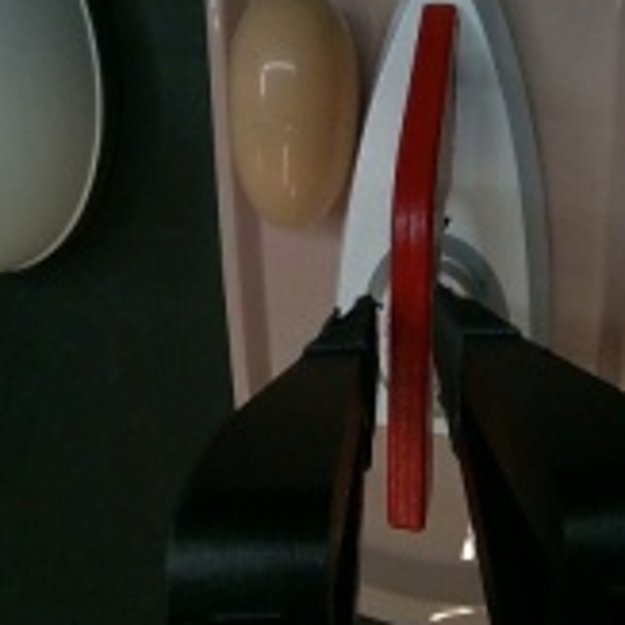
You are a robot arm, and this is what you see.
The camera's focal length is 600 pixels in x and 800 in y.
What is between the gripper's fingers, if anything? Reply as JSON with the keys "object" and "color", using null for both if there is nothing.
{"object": "long, narrow bar or handle", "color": "red"}

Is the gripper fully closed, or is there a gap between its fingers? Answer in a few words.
Partly open, with a narrow gap

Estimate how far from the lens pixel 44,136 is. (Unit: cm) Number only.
22.6

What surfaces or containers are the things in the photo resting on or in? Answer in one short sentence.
The egg and the iron-shaped item are in a pale pink tray, next to a dark surface.

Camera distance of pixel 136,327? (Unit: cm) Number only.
28.1

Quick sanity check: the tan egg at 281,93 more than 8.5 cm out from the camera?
Yes

